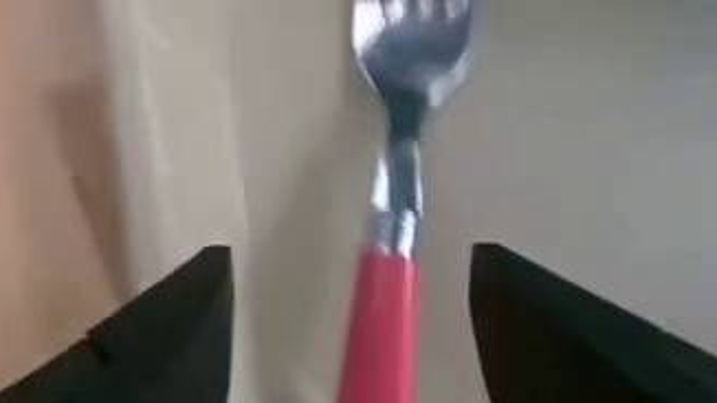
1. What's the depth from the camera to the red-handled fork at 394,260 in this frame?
6.4 inches
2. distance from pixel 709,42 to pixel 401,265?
3.3 inches
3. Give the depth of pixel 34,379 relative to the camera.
2.5 inches
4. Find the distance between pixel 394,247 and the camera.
6.4 inches
